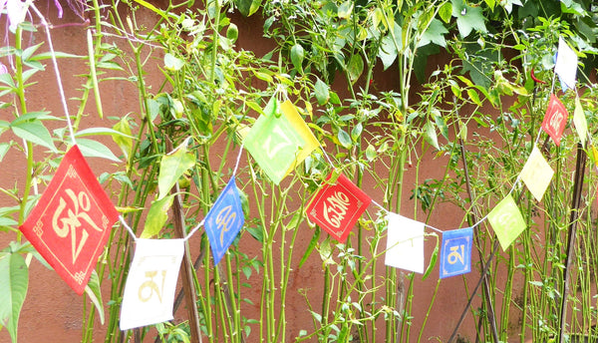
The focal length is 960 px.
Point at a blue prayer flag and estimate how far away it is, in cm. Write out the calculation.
Position in the image: (224, 220)
Opposite edges: (214, 264), (233, 176)
Size in pixels = √((233 − 214)² + (264 − 176)²) = 90 px
Physical size ≈ 11.6 cm
Distance from the camera = focal length × physical size ÷ size in pixels = 960 × 11.6 ÷ 90 = 123.7 cm
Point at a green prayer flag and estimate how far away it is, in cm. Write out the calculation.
Position in the image: (280, 141)
Opposite edges: (272, 180), (287, 101)
Size in pixels = √((287 − 272)² + (180 − 101)²) = 80 px
Physical size ≈ 10.9 cm
Distance from the camera = focal length × physical size ÷ size in pixels = 960 × 10.9 ÷ 80 = 130.8 cm
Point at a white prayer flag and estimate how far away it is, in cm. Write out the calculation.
Position in the image: (151, 282)
Opposite edges: (135, 327), (165, 239)
Size in pixels = √((165 − 135)² + (327 − 239)²) = 93 px
Physical size ≈ 10.9 cm
Distance from the camera = focal length × physical size ÷ size in pixels = 960 × 10.9 ÷ 93 = 112.5 cm
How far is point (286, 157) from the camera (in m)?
1.291
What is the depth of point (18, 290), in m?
1.011
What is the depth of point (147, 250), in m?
1.107
